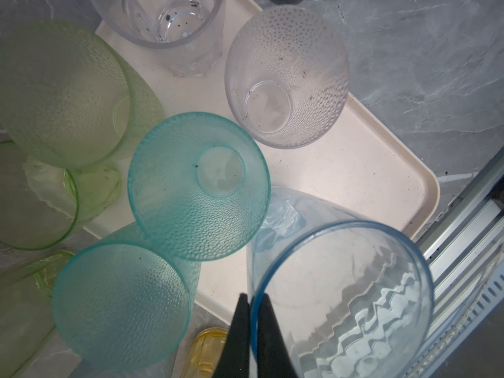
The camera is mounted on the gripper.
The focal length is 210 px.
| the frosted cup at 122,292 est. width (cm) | 7.7 |
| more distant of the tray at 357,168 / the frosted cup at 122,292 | tray |
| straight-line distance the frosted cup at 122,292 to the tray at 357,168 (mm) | 240 |
